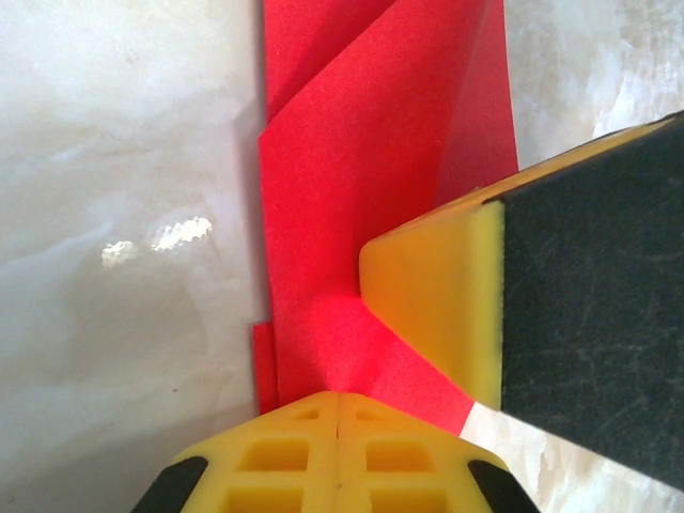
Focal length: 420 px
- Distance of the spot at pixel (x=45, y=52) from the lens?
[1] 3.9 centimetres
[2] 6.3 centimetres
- [2]
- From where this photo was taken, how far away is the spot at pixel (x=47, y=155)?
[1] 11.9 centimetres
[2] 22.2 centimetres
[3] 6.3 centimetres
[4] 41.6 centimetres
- [3]
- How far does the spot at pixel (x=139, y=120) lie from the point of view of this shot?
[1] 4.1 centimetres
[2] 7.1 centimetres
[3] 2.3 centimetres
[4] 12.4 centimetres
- [2]
